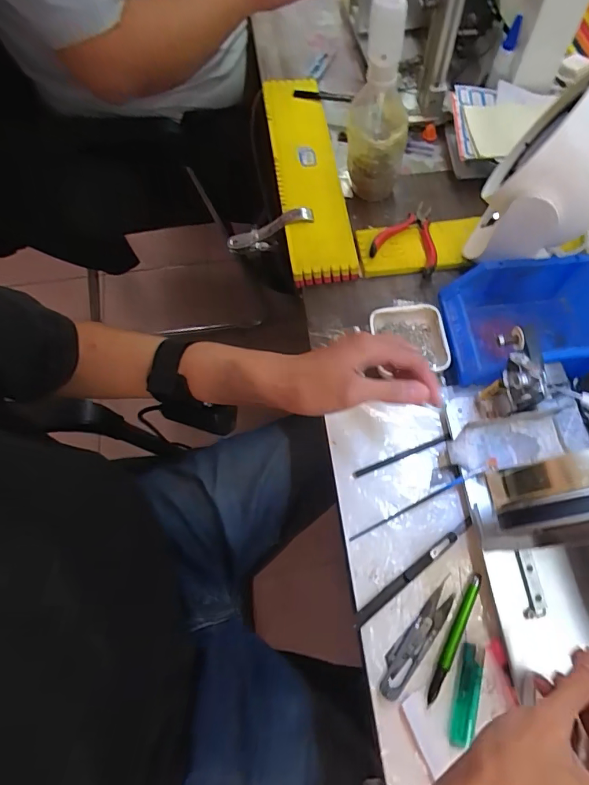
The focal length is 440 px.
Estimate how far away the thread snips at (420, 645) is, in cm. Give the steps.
Opposite edges: (449, 576), (379, 691)
Actual span across the view: about 12.3 cm
Span in pixels = sqrt((449 - 379)^2 + (691 - 576)^2) = 135 px
Depth = focal length * actual span / span in pixels = 440 * 12.3 / 135 = 40.1 cm
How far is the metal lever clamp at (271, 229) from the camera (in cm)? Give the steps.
Opposite edges: (231, 251), (313, 213)
Actual span across the view: about 11.7 cm
Span in pixels = sqrt((313 - 231)^2 + (251 - 213)^2) = 90 px
Depth = focal length * actual span / span in pixels = 440 * 11.7 / 90 = 57.2 cm
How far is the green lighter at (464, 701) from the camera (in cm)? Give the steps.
Opposite edges: (474, 643), (458, 748)
Actual span across the view: about 9.3 cm
Span in pixels = sqrt((474 - 458)^2 + (748 - 643)^2) = 106 px
Depth = focal length * actual span / span in pixels = 440 * 9.3 / 106 = 38.6 cm
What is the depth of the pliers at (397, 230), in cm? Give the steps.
Opposite edges: (426, 208), (426, 276)
Actual span across the view: about 8.7 cm
Span in pixels = 276 - 208 = 68 px
Depth = focal length * actual span / span in pixels = 440 * 8.7 / 68 = 56.3 cm
